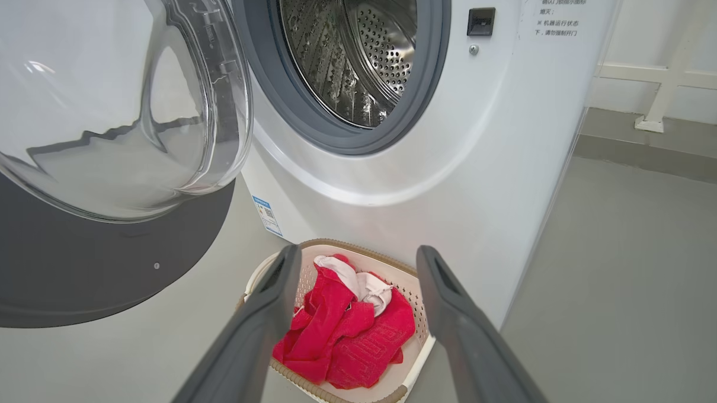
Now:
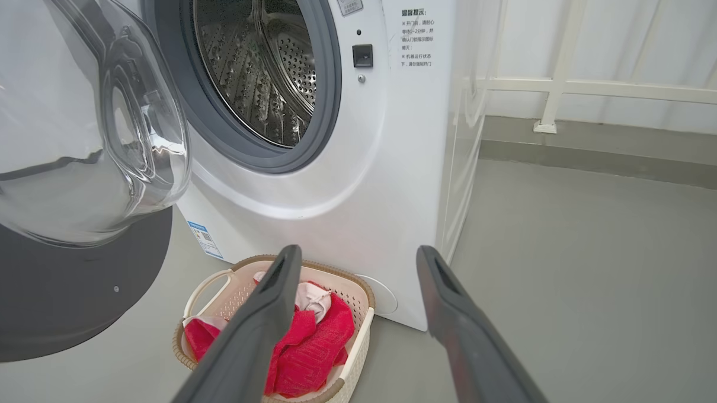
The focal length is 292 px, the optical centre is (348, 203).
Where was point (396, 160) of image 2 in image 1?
[502, 150]
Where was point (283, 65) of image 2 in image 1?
[360, 39]
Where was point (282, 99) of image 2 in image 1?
[355, 75]
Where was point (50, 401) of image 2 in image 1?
[117, 351]
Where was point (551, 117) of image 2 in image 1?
[660, 113]
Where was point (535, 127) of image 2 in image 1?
[638, 124]
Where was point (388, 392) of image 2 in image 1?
[446, 401]
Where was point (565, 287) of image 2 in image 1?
[664, 315]
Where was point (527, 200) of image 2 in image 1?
[621, 208]
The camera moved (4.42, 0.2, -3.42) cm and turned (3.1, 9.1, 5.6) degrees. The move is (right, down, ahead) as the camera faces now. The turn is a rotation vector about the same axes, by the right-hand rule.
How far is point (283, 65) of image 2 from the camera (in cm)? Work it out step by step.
Same point in image 1: (360, 39)
Lens distortion: small
Corrected for the turn = (360, 39) rotated by (-3.1, -9.1, -5.6) degrees = (299, 60)
Shift in x = 299 - 283 = 16 px
Pixels from centre = 299 - 348 = -49 px
Depth = (focal length × move right - pixels from centre × move ahead) / shift = (292 × 4.42 - (-49) × (-3.42)) / 16 = (1290.64 - 167.58) / 16 = 1123.06 / 16 = 70.2 cm
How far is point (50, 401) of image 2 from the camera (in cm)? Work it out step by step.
Same point in image 1: (117, 351)
Lens distortion: too large to triangulate
Depth ≈ 51.7 cm
